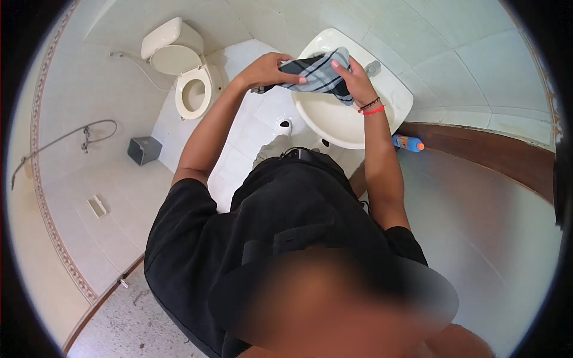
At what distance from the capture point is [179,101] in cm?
120.6

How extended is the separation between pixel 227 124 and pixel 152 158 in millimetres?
1871

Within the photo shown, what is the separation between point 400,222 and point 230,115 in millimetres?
433

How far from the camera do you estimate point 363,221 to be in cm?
27.0

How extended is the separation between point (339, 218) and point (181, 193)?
26.6cm

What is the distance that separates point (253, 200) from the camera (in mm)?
295

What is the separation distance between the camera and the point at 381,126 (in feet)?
1.191

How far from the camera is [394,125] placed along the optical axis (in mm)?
668

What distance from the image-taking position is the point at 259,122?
4.981 ft

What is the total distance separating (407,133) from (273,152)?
69.1cm

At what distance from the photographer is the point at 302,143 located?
5.052 feet

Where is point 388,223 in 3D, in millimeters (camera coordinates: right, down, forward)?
(205, 84, 330)

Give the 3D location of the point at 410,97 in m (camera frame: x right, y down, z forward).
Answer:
(0.543, -0.378, 0.612)

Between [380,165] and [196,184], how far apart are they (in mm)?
391

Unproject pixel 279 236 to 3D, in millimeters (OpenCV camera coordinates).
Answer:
(-10, 59, 197)

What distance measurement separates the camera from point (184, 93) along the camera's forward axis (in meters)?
1.204

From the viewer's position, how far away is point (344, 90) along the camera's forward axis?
384 millimetres
